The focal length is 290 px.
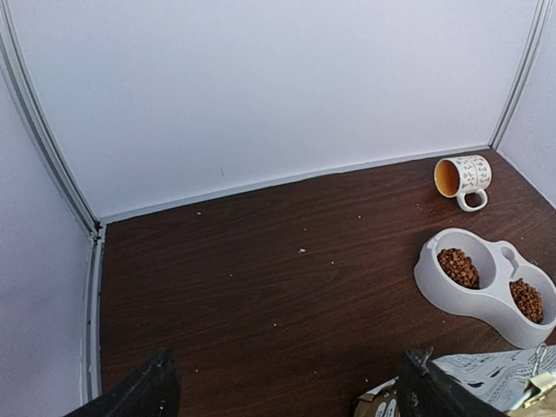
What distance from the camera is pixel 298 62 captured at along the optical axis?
1.552ft

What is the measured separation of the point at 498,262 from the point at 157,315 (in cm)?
57.2

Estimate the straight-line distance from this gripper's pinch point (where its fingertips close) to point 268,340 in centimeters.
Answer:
31.9

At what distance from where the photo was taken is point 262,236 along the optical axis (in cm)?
51.7

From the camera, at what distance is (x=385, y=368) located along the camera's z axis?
1.167 ft

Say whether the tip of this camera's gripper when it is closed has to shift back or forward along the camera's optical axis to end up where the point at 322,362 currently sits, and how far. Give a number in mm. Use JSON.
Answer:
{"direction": "forward", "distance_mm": 272}

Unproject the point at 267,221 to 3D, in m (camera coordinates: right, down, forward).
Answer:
(-0.034, 0.006, 0.544)

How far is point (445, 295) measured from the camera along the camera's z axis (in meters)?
0.40

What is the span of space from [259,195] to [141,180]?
242 mm

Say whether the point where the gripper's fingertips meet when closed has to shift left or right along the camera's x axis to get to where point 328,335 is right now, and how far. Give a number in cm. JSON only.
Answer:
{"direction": "right", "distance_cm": 6.1}

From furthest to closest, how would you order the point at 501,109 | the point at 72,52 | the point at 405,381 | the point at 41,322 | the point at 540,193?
the point at 501,109, the point at 540,193, the point at 72,52, the point at 41,322, the point at 405,381

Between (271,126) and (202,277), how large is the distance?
308 millimetres

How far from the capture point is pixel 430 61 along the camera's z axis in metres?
0.54

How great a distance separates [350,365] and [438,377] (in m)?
0.34

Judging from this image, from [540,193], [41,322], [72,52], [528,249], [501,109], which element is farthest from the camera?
[501,109]

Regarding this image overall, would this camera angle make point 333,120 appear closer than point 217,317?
No

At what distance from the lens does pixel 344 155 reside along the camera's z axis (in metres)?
0.66

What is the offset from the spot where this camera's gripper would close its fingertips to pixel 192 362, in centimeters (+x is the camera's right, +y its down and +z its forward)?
(-13.0, 14.8, 26.6)

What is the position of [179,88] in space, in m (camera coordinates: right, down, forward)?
(-0.178, -0.218, 0.437)

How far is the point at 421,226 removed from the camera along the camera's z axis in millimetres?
539

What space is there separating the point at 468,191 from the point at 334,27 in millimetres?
440

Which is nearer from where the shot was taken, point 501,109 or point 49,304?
point 49,304

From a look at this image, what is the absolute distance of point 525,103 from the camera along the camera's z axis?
650mm

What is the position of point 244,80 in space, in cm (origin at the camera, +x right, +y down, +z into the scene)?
(-7.1, -23.9, 46.7)

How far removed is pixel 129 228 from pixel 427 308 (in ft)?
1.85

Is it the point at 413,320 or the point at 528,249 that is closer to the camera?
the point at 413,320

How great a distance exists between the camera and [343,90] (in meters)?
0.54
